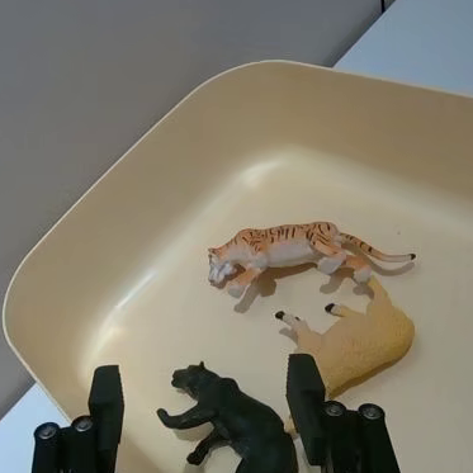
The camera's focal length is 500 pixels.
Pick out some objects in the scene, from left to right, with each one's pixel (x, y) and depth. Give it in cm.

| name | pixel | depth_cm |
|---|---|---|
| orange tiger figurine | [252, 250] | 29.3 |
| tan animal figurine | [358, 345] | 25.0 |

